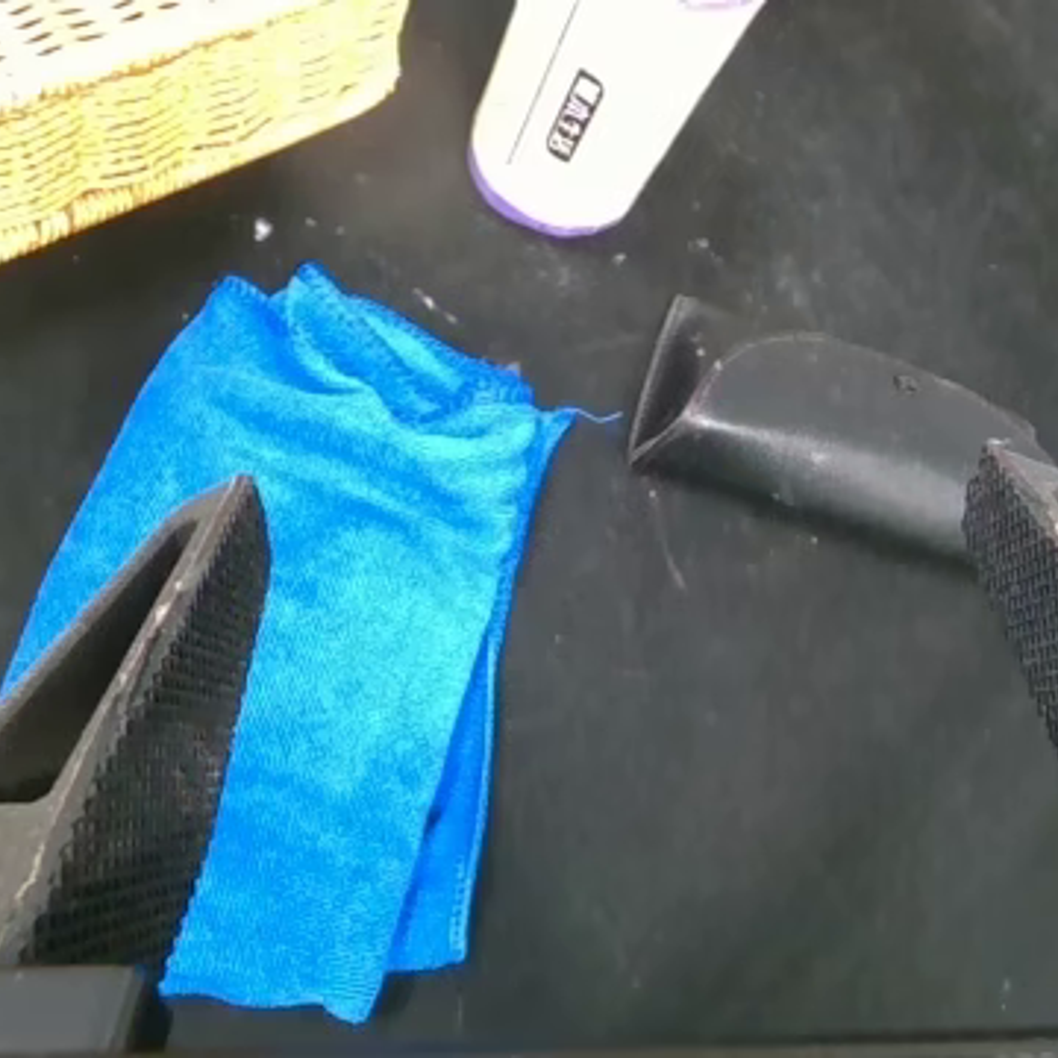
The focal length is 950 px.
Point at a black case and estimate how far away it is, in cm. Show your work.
Pixel: (853, 456)
Opposite edges: (816, 520), (868, 351)
Apparent size = √((868 - 816)² + (520 - 351)²) = 177 px
Actual size ≈ 6.3 cm
Depth = focal length × actual size / apparent size = 950 × 6.3 / 177 = 33.8 cm
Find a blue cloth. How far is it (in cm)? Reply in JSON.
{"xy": [324, 648], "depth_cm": 24.2}
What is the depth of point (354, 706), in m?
0.24
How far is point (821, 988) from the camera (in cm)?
28.6
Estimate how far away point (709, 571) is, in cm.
31.8
